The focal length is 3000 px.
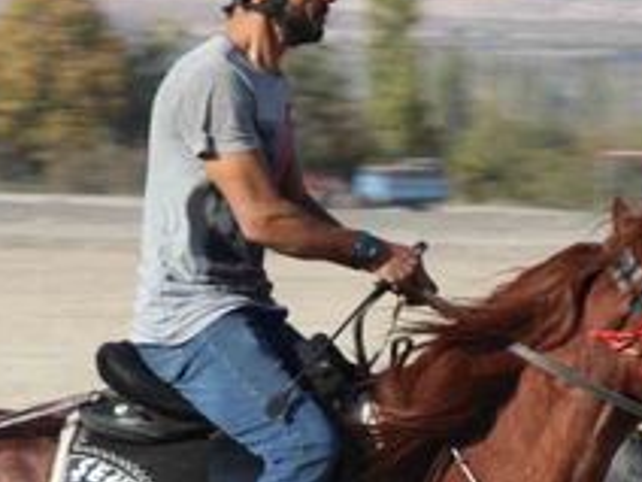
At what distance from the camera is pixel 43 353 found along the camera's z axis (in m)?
19.6

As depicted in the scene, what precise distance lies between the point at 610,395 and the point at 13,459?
142 centimetres

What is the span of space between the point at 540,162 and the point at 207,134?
137 ft

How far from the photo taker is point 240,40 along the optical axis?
21.8ft

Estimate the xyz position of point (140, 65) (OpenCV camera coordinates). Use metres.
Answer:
(-3.17, -3.09, 53.11)

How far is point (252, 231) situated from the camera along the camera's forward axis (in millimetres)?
6433

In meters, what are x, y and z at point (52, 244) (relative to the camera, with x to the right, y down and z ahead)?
(-2.89, 0.03, 32.51)

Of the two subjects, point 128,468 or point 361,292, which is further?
point 361,292

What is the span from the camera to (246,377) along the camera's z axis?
660 cm

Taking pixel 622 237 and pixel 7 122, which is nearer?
pixel 622 237

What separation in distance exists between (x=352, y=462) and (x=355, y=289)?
18640mm

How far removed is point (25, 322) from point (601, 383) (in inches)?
617

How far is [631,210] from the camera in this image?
21.8 ft

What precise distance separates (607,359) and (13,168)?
44.7m

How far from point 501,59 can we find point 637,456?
51.7m

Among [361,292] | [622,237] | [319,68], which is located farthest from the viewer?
[319,68]

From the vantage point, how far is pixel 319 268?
27702mm

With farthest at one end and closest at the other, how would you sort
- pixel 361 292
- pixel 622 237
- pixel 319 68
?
pixel 319 68 → pixel 361 292 → pixel 622 237

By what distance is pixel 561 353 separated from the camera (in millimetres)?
6550

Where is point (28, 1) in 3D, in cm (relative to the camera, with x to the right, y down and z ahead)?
(-529, -433, 5486)

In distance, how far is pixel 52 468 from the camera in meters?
6.85

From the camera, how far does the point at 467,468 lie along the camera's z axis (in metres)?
6.60
